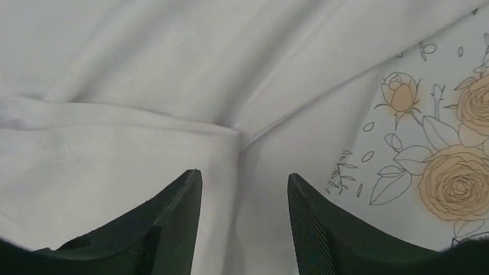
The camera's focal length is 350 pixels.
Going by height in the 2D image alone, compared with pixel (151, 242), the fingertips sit higher.
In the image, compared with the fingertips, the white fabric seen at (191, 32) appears higher.
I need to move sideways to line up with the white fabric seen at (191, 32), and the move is 27 mm left.
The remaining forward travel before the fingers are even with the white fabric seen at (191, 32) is 78 mm.
